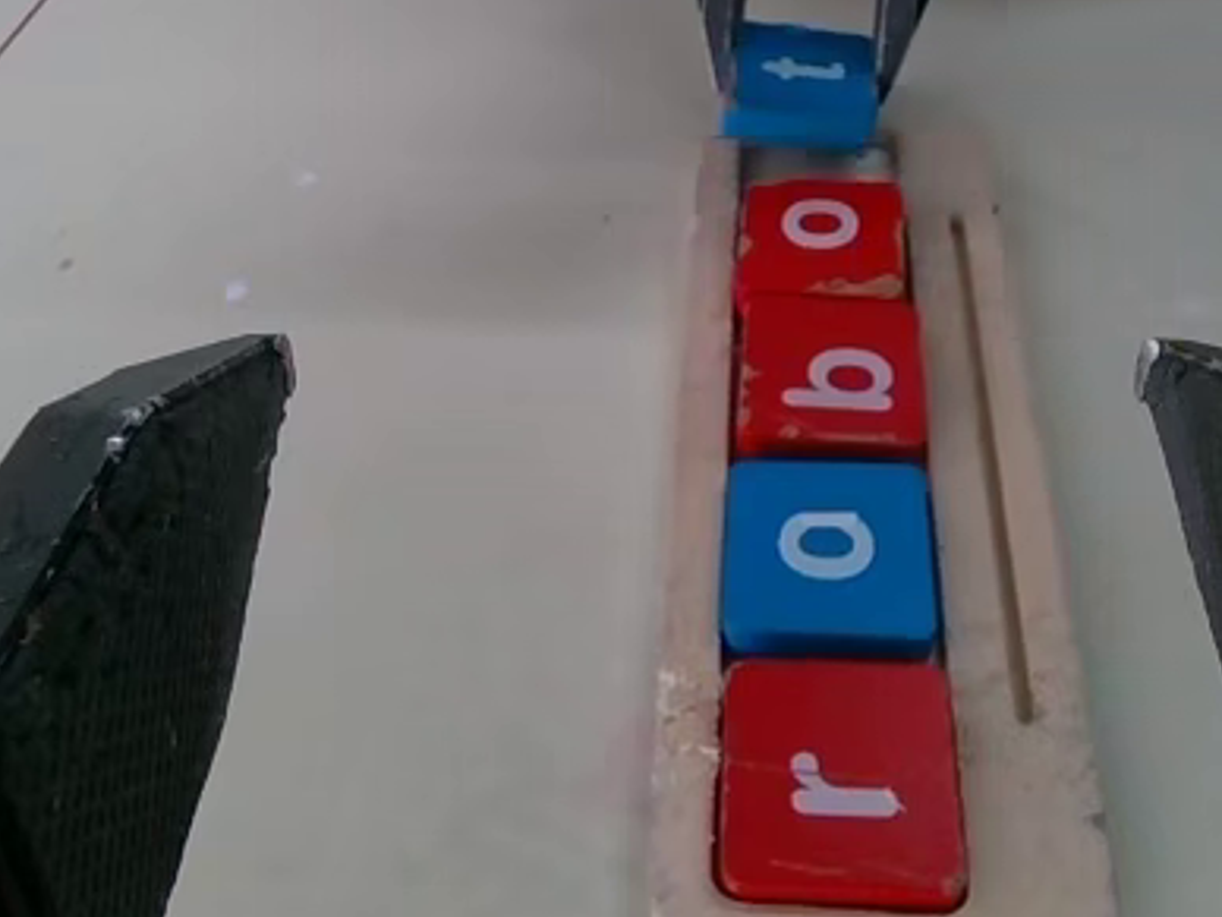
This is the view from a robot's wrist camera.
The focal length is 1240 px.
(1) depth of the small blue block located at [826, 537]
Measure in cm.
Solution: 18.9 centimetres.
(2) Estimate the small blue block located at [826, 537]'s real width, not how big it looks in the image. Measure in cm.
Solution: 3.2 centimetres.
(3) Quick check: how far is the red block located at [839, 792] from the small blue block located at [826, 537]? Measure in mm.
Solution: 39 millimetres.
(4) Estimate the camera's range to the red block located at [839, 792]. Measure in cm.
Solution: 16.3 centimetres.
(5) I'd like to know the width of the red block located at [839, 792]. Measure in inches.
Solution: 1.2 inches.
